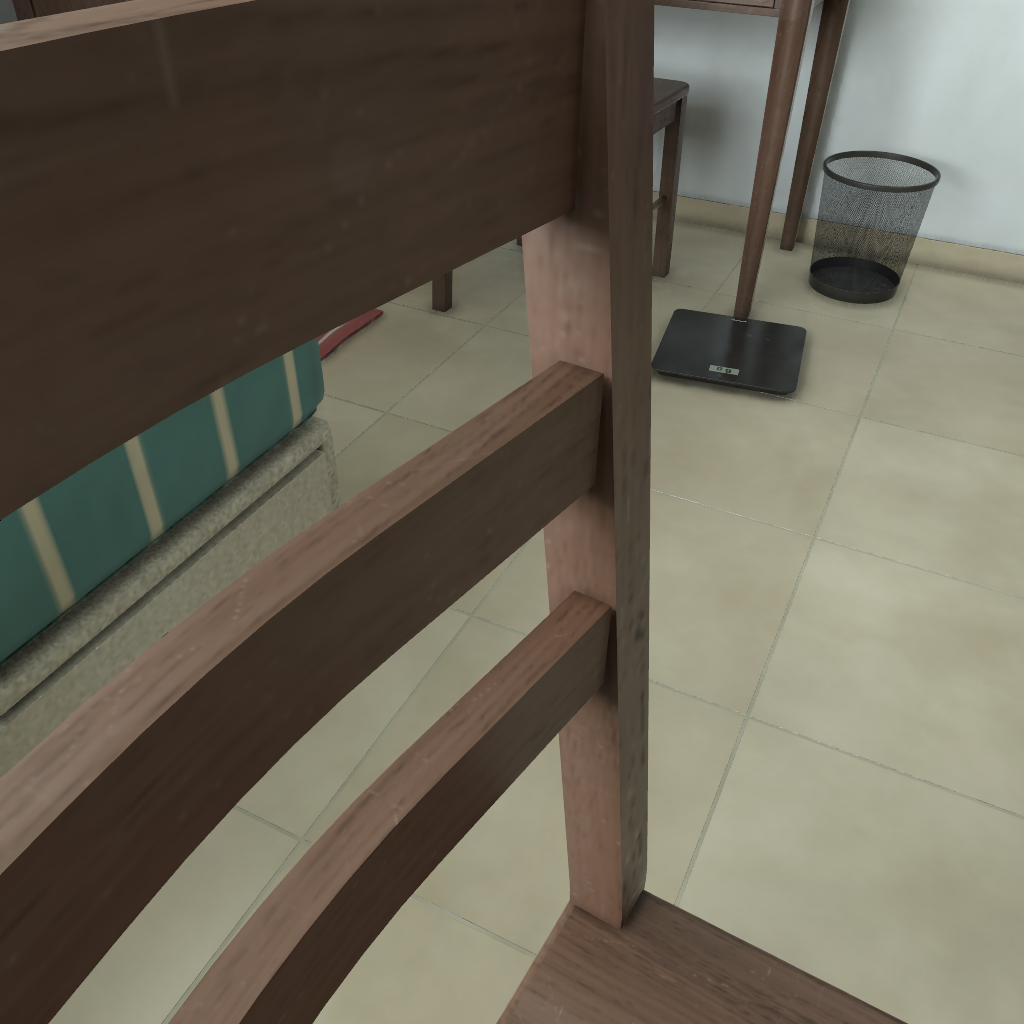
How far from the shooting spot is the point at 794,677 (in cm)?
129.6

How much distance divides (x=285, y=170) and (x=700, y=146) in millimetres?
2541

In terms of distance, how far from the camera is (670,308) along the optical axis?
86.65 inches

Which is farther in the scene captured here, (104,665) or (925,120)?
(925,120)

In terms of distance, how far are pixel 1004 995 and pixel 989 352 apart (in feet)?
4.881

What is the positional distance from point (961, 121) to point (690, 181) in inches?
26.92

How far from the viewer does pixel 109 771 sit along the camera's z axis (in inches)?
7.89

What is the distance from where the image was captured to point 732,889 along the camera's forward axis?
1047 mm

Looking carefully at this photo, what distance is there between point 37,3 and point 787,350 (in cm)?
221.5

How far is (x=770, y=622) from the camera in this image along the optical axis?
4.528 ft

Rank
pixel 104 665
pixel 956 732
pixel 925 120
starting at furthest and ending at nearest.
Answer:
1. pixel 925 120
2. pixel 956 732
3. pixel 104 665

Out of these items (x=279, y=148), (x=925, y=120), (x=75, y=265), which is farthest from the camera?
(x=925, y=120)

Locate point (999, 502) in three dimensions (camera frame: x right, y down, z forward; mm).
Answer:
(853, -17, 1617)

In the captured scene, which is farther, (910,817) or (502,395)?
(502,395)

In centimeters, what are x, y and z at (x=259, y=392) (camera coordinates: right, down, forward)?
(-28.7, -13.6, 104.9)

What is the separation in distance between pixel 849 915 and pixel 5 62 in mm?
1115

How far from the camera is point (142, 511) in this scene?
0.934m

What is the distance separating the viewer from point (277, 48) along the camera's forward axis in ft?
0.629

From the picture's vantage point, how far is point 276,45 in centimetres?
19.1

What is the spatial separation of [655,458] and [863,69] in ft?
4.091

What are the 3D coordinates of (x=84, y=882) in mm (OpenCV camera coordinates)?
(-94, 82, 203)

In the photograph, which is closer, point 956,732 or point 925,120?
point 956,732

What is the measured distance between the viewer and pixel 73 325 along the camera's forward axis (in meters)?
0.176
